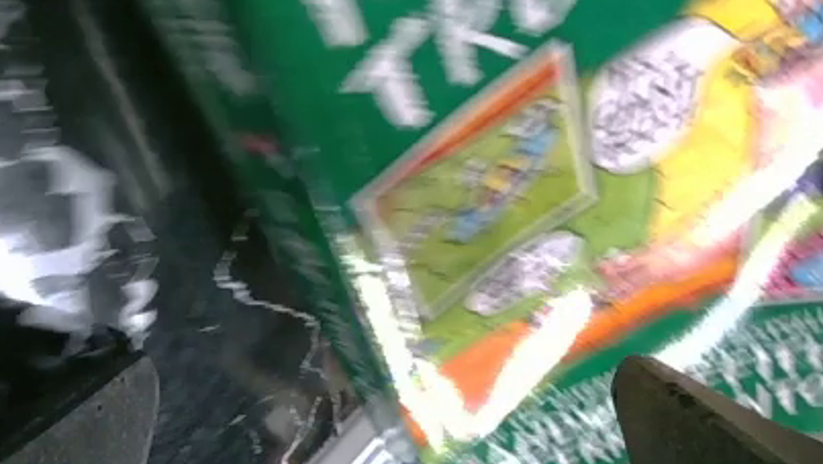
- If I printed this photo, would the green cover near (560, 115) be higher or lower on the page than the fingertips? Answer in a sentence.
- In the photo, the green cover near (560, 115) appears higher than the fingertips.
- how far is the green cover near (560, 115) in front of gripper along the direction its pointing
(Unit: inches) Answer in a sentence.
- Along the tool axis, the green cover near (560, 115) sits beyond the tool tip by 0.2 inches.
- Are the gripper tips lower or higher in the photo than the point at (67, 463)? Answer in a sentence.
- The gripper tips are higher in the photo.
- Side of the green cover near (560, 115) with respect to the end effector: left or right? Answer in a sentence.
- In this image, the green cover near (560, 115) sits on the gripper's right.
